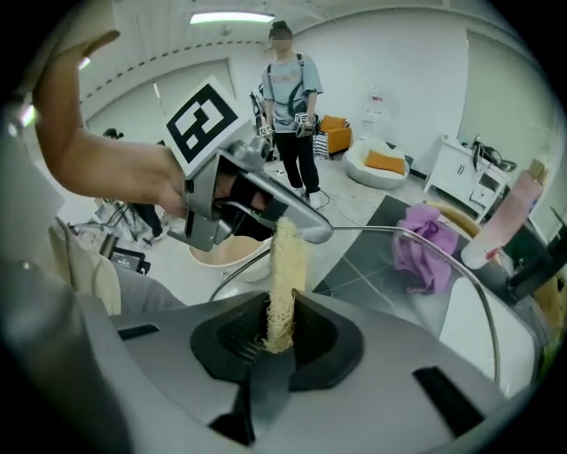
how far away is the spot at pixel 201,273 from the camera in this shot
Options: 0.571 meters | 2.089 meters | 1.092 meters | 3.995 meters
1.092 meters
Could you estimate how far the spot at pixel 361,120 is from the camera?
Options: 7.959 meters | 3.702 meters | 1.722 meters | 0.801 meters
1.722 meters
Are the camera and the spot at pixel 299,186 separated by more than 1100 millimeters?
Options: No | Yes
Yes
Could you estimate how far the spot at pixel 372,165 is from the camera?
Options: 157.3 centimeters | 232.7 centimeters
157.3 centimeters
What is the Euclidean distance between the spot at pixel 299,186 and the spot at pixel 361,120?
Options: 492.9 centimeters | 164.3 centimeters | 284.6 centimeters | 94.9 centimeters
164.3 centimeters
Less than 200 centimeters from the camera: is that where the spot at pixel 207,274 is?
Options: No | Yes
Yes
